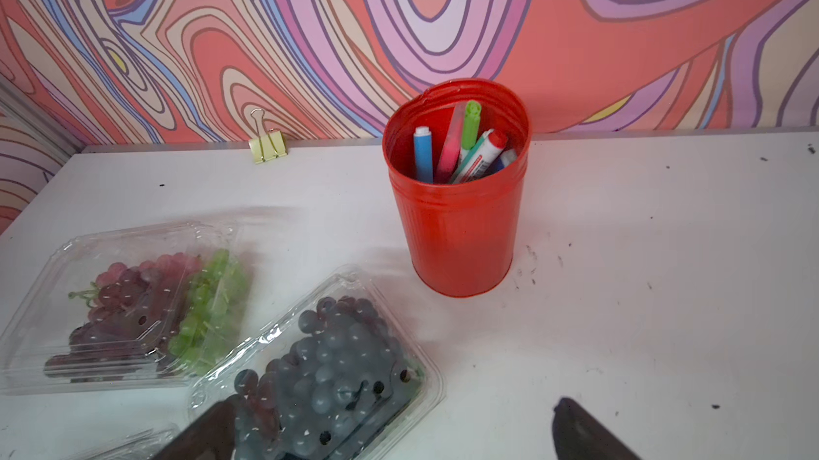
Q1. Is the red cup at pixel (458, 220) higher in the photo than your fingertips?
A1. yes

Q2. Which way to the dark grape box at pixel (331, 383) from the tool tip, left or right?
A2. left

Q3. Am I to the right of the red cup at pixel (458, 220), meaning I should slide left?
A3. no

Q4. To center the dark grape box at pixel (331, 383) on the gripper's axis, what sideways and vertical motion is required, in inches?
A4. left: 1.9 in, then down: 4.6 in

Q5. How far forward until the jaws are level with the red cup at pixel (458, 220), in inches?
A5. 6.1 in

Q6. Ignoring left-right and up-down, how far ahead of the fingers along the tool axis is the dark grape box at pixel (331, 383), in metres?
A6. 0.110 m

